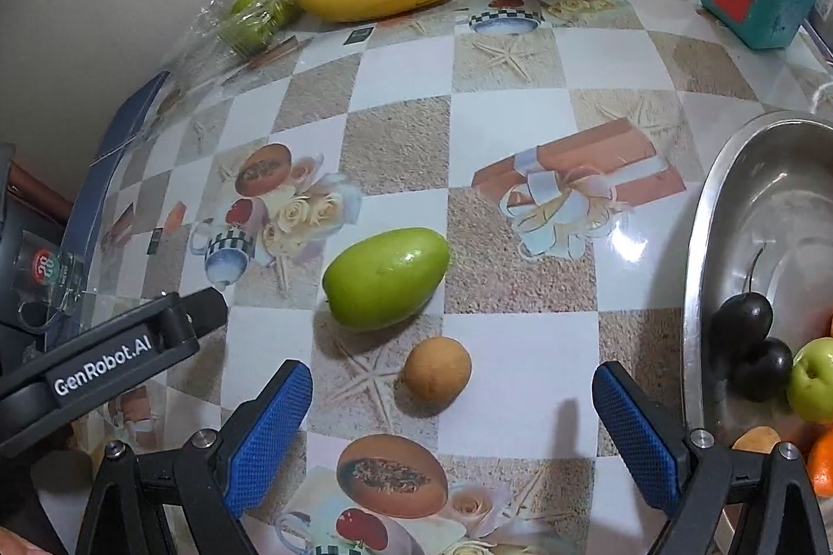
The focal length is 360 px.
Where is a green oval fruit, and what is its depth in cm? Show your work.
Location: (388, 279)
Edges: (327, 301), (450, 255)
Size in pixels = √((450 - 327)² + (301 - 255)²) = 131 px
True size ≈ 5.2 cm
Distance from the camera = focal length × true size / size in pixels = 360 × 5.2 / 131 = 14.3 cm
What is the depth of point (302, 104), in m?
0.22
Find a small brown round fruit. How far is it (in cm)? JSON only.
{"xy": [437, 375], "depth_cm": 12.6}
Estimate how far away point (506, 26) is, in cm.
20.0
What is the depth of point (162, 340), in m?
0.08
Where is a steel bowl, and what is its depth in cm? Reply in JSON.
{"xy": [741, 190], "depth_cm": 12.2}
